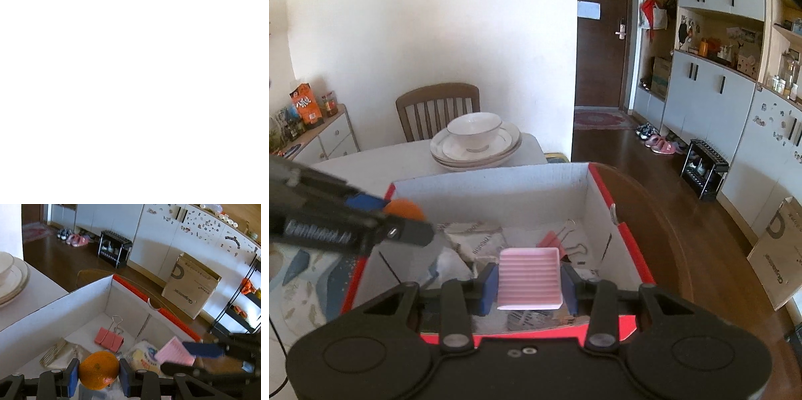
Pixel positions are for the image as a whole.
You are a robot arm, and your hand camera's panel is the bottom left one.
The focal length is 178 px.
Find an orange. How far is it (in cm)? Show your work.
Position in the image: (98, 370)
Edge pixels: (82, 384), (115, 356)
Span in the image = √((115 − 82)² + (384 − 356)²) = 43 px
True span ≈ 3.2 cm
Depth = focal length × true span ÷ span in the image = 178 × 3.2 ÷ 43 = 13.2 cm
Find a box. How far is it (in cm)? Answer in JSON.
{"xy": [43, 314], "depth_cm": 27.1}
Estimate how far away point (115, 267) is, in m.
1.930
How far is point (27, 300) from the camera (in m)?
0.418
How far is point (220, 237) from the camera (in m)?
1.173
